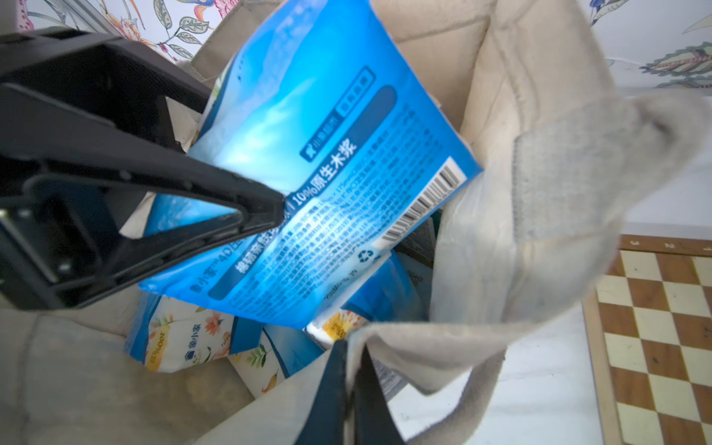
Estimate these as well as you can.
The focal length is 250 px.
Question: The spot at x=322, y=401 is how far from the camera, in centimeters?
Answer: 6.6 cm

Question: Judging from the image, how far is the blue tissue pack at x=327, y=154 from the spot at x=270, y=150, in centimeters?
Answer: 2.1 cm

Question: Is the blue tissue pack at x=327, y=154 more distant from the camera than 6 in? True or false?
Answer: false

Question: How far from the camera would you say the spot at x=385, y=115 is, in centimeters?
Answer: 8.7 cm

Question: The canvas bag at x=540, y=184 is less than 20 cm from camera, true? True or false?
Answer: true

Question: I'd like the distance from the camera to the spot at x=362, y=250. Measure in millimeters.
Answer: 117 mm

